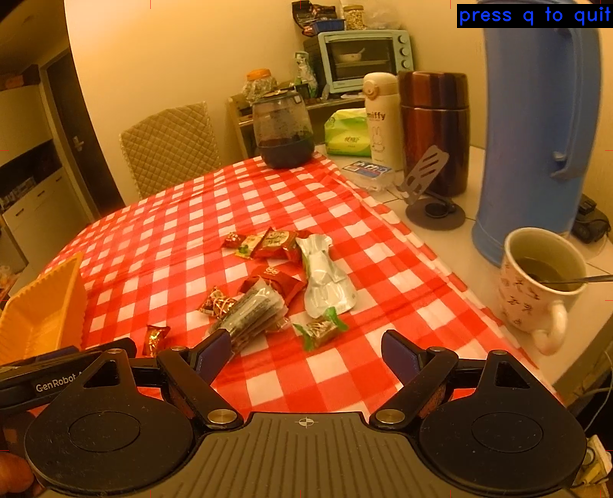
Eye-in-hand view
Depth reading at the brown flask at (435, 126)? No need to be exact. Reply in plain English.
Its depth is about 36 centimeters.
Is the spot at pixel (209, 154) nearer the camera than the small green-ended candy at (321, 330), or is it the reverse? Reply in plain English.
The small green-ended candy at (321, 330) is closer.
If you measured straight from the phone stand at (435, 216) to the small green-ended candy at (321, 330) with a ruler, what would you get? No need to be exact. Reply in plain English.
Roughly 24 centimeters.
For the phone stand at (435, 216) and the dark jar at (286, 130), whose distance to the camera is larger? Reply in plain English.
Probably the dark jar.
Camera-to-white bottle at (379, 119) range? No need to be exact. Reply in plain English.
The camera is 45 centimeters from the white bottle at (379, 119).
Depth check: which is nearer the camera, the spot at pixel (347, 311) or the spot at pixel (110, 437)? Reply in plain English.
The spot at pixel (110, 437) is closest.
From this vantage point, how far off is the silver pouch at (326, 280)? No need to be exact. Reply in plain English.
Estimated at 29 centimeters.
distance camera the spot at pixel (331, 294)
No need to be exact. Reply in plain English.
The spot at pixel (331, 294) sits about 27 centimeters away.
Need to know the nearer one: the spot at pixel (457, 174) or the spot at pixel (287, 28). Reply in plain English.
Should be the spot at pixel (457, 174).
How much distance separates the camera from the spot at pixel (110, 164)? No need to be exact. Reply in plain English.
The depth is 126 centimeters.
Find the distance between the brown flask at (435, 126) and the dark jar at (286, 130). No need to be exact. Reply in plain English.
I get 32 centimeters.
